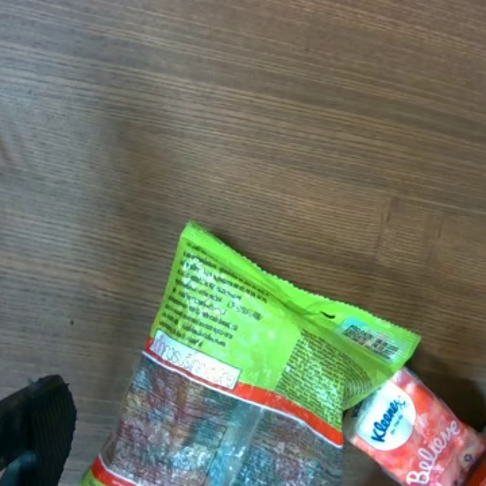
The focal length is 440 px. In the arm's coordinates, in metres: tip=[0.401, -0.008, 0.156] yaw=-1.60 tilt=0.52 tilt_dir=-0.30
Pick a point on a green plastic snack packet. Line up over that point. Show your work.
Green plastic snack packet: at (267, 355)
Spot straight below the gripper: (253, 320)
Error right in the image: about 0.008 m
Error up in the image: about -0.018 m
Image right, in the arm's axes = (cos(yaw), sin(yaw)) = (cos(-1.60), sin(-1.60)) = (-0.029, -1.000)
Image up, in the arm's axes = (-sin(yaw), cos(yaw)) = (1.000, -0.029)
Move = error right * image right + error up * image up = 0.008 * (-0.029, -1.000) + (-0.018) * (1.000, -0.029) = (-0.018, -0.007) m
Goal = tip + move = (0.401, -0.008) + (-0.018, -0.007) = (0.383, -0.015) m
Length of the move = sqrt((-0.018)^2 + (-0.007)^2) = 0.019 m
Lined up already (within 0.02 m)? 0.019 < 0.02, so yes
